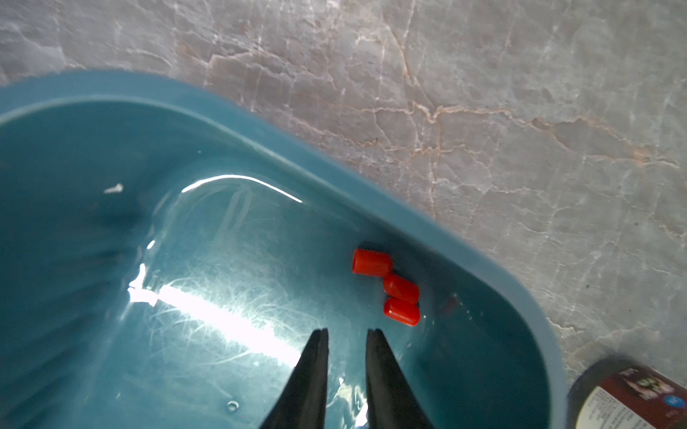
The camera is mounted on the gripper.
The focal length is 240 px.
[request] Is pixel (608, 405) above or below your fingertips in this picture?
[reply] below
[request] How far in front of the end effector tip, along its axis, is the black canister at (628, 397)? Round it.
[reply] approx. 1 centimetre
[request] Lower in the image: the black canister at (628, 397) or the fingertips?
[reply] the black canister at (628, 397)
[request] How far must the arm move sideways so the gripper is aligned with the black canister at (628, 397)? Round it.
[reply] right by 15 centimetres
